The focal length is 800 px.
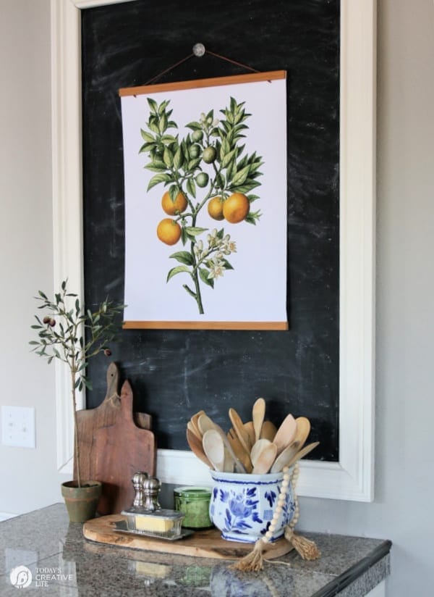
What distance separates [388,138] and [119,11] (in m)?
0.71

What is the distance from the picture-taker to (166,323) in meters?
1.79

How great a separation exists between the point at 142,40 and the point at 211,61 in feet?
0.61

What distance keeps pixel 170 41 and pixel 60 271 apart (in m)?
0.59

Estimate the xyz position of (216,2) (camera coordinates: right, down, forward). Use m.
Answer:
(0.00, -0.65, 1.75)

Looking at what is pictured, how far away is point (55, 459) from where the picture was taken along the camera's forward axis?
1.95 m

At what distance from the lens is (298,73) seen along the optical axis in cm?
167

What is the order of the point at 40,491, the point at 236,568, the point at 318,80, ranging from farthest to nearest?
the point at 40,491 > the point at 318,80 > the point at 236,568

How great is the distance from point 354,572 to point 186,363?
583 millimetres

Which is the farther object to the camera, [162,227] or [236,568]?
[162,227]

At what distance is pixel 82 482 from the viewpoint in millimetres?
1799

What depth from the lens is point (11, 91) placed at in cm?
203

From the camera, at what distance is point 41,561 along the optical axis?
1.49 meters

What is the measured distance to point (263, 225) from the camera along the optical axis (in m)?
1.69

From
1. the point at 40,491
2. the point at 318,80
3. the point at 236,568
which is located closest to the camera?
the point at 236,568

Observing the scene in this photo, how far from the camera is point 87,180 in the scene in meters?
1.90

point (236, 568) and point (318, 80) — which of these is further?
point (318, 80)

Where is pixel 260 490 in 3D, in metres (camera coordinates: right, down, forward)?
(0.08, 0.36, 1.49)

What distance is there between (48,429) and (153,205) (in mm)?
615

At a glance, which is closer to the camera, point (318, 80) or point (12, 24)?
point (318, 80)

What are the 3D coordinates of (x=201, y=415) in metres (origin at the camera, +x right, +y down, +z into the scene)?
(-0.03, 0.23, 1.60)

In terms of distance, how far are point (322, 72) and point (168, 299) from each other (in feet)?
1.92

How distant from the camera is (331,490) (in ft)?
5.30
